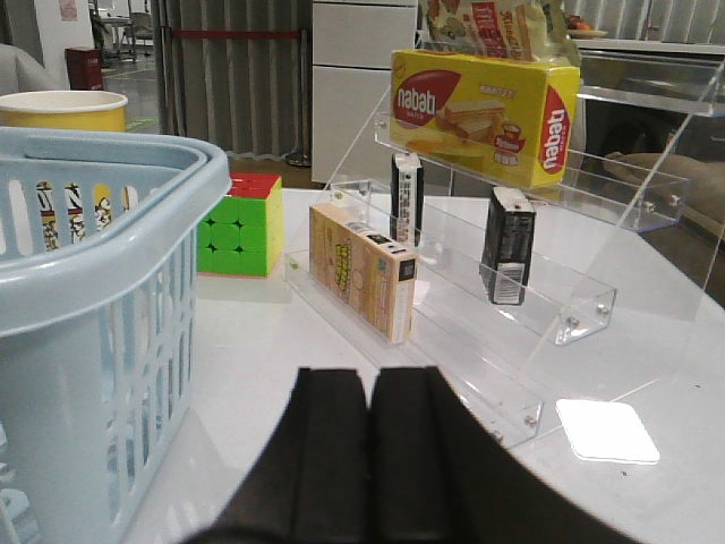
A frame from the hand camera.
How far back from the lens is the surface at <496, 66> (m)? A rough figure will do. 0.44 meters.
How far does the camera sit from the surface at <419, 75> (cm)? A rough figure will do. 52 centimeters.
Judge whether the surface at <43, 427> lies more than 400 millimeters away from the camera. No.
